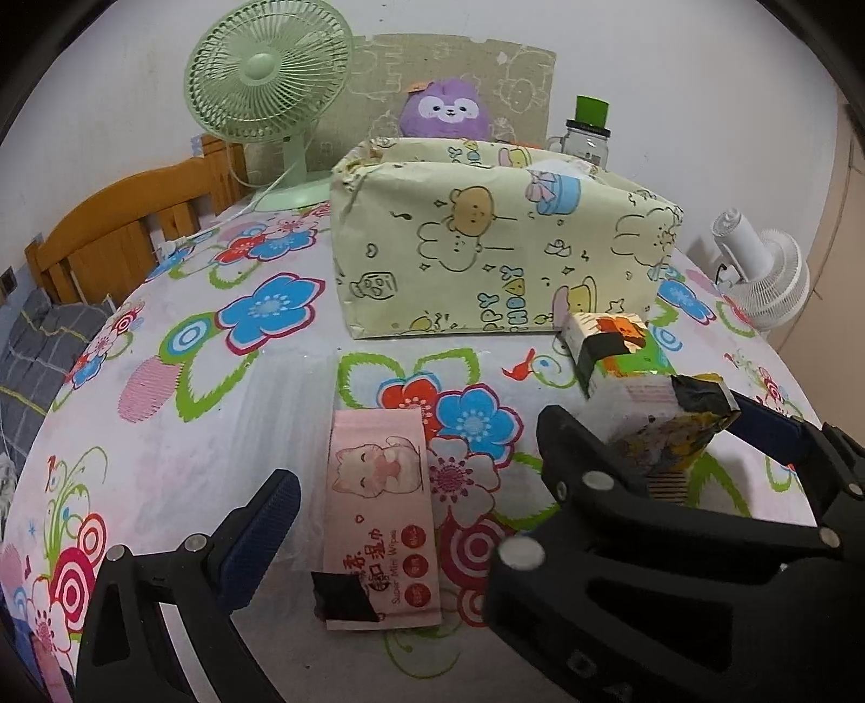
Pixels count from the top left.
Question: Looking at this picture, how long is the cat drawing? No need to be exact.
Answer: approximately 35 millimeters

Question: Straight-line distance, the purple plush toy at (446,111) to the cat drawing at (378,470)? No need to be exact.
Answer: approximately 496 millimeters

